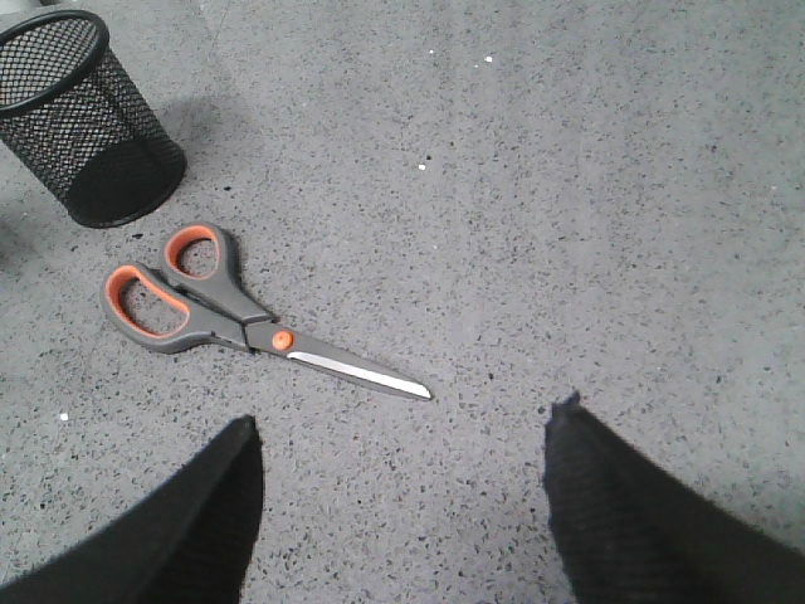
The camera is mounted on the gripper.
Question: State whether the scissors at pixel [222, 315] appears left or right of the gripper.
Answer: left

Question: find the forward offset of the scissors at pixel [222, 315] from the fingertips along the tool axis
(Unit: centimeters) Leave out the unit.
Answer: 19.6

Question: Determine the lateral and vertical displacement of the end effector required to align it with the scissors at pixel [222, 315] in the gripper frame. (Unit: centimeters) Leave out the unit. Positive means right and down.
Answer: (-9.3, 5.4)

